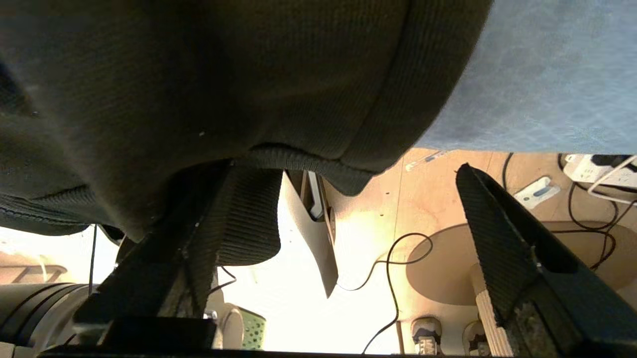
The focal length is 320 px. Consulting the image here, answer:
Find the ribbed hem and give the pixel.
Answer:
[308,163]

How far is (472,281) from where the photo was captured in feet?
2.773

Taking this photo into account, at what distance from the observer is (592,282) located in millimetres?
69

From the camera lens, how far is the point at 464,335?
36.52 inches

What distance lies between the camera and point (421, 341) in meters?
0.902

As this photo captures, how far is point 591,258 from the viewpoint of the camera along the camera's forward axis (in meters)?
0.743

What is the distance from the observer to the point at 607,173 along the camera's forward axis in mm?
610
